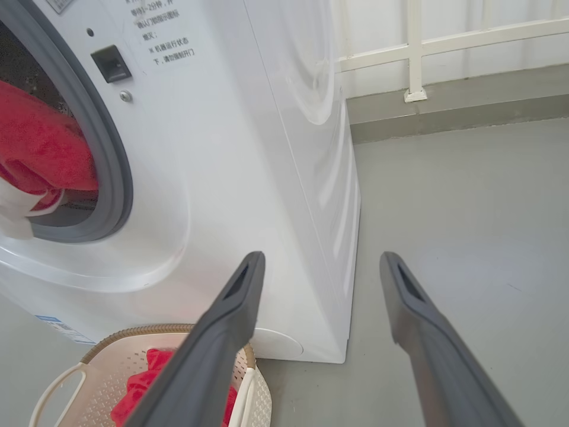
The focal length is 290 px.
Which object has the greater depth, the floor at (527, 238) or pixel (185, 131)? Use a full sentence.
Between the floor at (527, 238) and pixel (185, 131), the object deeper in the scene is the floor at (527, 238).
Can you tell how far pixel (76, 48) is from the camera? Round it. Use a full sentence.
Seen from the camera, pixel (76, 48) lies at a depth of 23 cm.
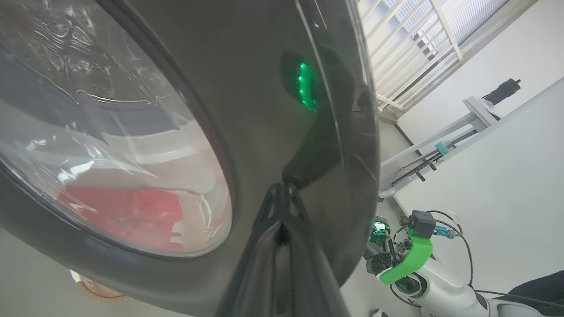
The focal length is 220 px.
Which object has the greater depth, pixel (441, 107) or pixel (458, 21)? Use a full sentence.
Between pixel (441, 107) and pixel (458, 21), the object deeper in the scene is pixel (441, 107).
Can you tell how far pixel (440, 67) is from the camera? Round it. Use a full sentence.
Seen from the camera, pixel (440, 67) lies at a depth of 222 cm.
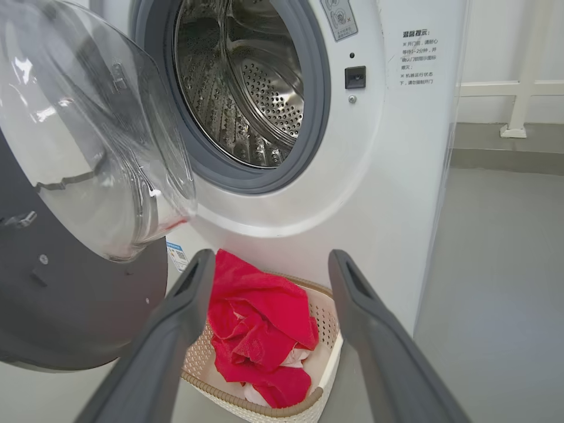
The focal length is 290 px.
Which object has the greater depth, the basket at (321, 329) or the white railing at (520, 89)? Use a full sentence.
Between the basket at (321, 329) and the white railing at (520, 89), the object deeper in the scene is the white railing.
Can you tell how far pixel (433, 69) is from the camera? Round it. Use a full sentence.
Seen from the camera, pixel (433, 69) lies at a depth of 28 cm.
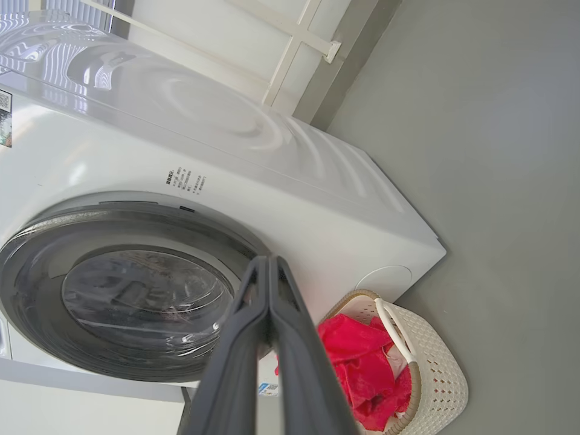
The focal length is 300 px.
Which object has the greater depth, pixel (338, 55) or pixel (69, 170)? Use a full sentence.
Between pixel (338, 55) and pixel (69, 170), the object deeper in the scene is pixel (338, 55).
Can you tell how far pixel (483, 206) is from the camera? Round it. Use a full sentence.
Seen from the camera, pixel (483, 206) lies at a depth of 54 cm.
